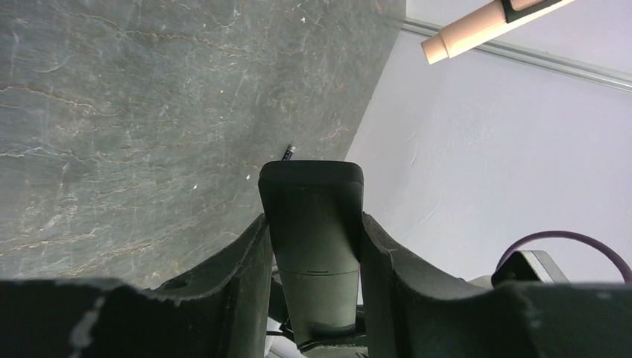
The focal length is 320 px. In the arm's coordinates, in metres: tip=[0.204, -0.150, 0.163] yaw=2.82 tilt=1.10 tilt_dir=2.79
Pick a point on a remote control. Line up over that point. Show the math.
Remote control: pixel (313, 201)
Spot straight below the gripper: (84, 118)
Offset right in the image ≈ -0.006 m, ignoring height (the point only appears right of the landing spot because of the viewpoint)
Offset up in the image ≈ 0.024 m, ignoring height (the point only appears below the landing spot because of the viewpoint)
Image right, in the arm's axes = (cos(yaw), sin(yaw)) = (cos(2.82), sin(2.82)) = (-0.949, 0.316)
Image up, in the arm's axes = (-sin(yaw), cos(yaw)) = (-0.316, -0.949)
Move = offset right * image right + offset up * image up = -0.006 * (-0.949, 0.316) + 0.024 * (-0.316, -0.949) = (-0.002, -0.025) m
Target = tip + move = (0.204, -0.150) + (-0.002, -0.025) = (0.202, -0.175) m
Distance to move = sqrt((-0.002)^2 + (-0.025)^2) = 0.025 m
Lined up already (within 0.02 m)? 0.025 >= 0.02, so no
